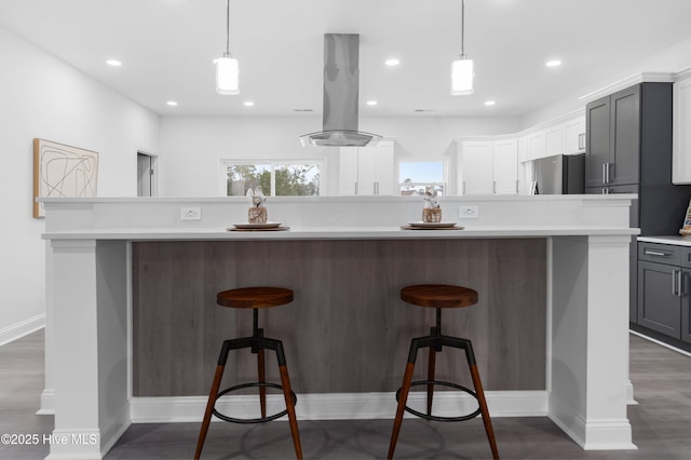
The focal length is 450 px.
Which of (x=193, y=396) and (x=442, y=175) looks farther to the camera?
(x=442, y=175)

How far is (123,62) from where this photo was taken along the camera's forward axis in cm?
488

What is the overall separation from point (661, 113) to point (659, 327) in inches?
73.3

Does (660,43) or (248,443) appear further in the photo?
(660,43)

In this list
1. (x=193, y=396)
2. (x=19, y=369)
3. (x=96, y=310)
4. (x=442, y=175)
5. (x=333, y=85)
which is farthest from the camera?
(x=442, y=175)

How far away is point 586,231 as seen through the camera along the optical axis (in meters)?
1.98

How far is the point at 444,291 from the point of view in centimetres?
206

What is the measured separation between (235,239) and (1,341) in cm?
298

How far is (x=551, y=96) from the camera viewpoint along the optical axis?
20.7 ft

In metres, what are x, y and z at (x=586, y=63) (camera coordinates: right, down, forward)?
(2.67, -1.85, 4.93)

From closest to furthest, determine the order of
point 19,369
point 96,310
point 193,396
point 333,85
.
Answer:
point 96,310, point 193,396, point 19,369, point 333,85

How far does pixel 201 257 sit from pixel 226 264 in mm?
132

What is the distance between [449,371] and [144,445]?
155 centimetres

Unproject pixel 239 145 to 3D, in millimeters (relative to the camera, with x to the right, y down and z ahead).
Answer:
(-1812, -1444, 7590)

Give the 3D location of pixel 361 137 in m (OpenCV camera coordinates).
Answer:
(0.14, -0.81, 3.91)

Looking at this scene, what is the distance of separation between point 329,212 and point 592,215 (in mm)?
1404

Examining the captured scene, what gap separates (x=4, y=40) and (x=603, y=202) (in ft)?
15.9

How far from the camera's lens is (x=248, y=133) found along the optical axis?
759cm

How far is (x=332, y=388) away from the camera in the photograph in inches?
93.0

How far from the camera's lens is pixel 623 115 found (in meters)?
4.15

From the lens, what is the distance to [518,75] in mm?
5332

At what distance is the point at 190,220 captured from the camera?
2.39 meters
